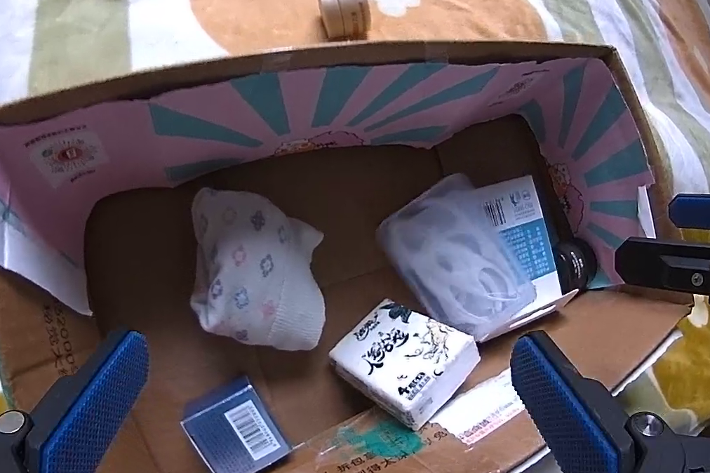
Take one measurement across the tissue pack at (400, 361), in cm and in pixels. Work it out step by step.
Physical span ≈ 5.3 cm
Edges: (372, 399), (433, 319)
Span in pixels = √((433 − 372)² + (399 − 319)²) = 101 px
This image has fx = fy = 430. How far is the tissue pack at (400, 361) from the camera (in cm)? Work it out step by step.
Depth = focal length × physical span ÷ span in pixels = 430 × 5.3 ÷ 101 = 22.6 cm
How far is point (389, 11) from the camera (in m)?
0.286
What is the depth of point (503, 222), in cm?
25.7
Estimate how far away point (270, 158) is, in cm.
25.0
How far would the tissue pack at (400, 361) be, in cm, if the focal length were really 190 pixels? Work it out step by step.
Depth = focal length × physical span ÷ span in pixels = 190 × 5.3 ÷ 101 = 10.0 cm
